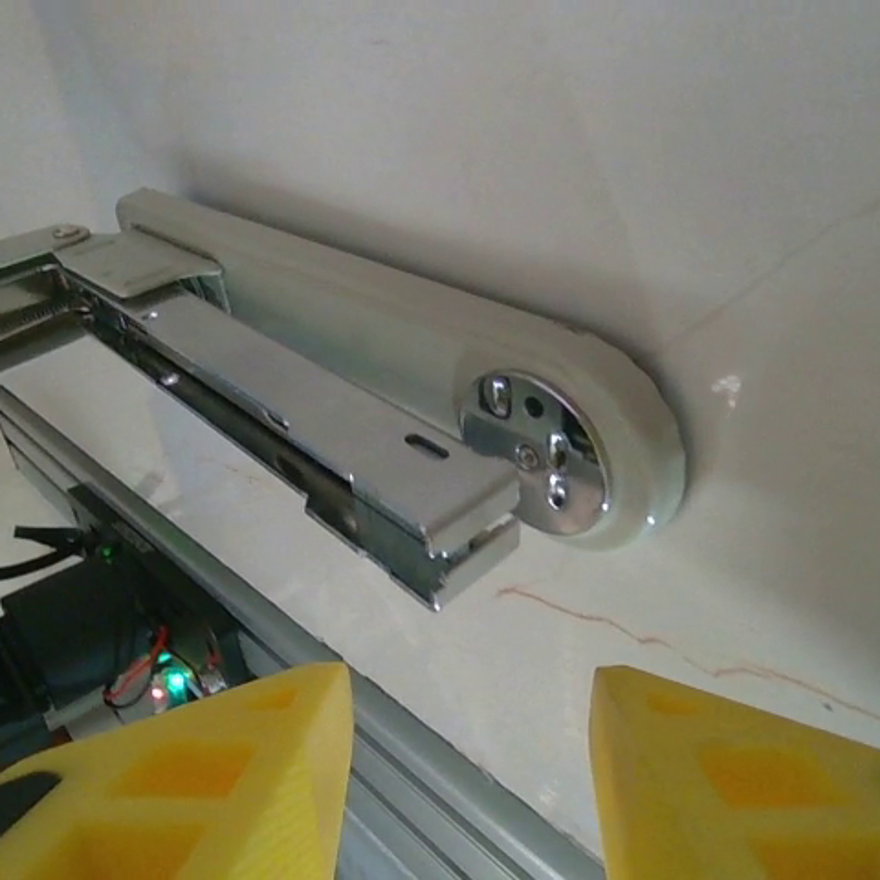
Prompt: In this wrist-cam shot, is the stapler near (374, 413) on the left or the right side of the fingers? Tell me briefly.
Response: Hmm, left.

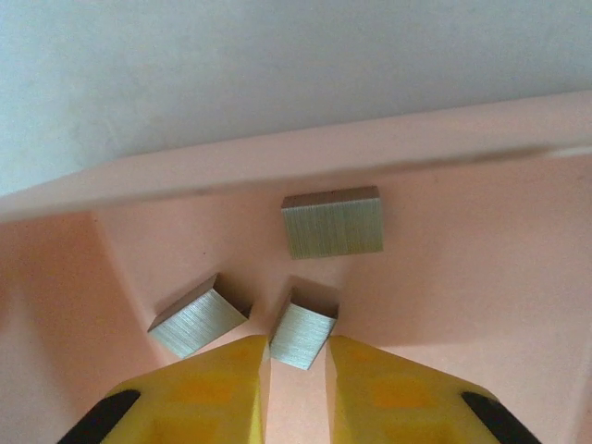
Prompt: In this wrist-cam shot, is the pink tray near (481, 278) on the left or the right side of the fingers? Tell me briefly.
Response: Hmm, right.

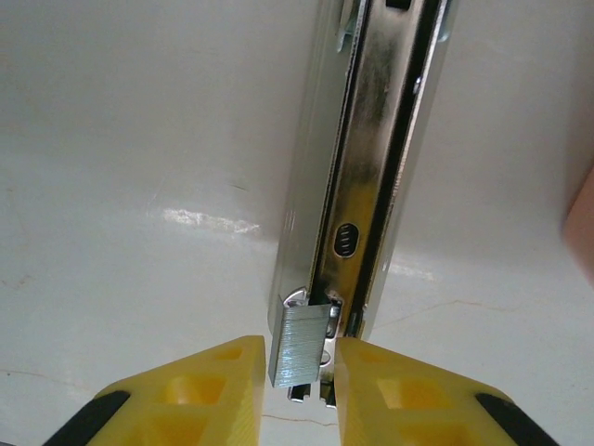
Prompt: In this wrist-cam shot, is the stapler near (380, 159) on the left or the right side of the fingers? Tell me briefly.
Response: Hmm, right.

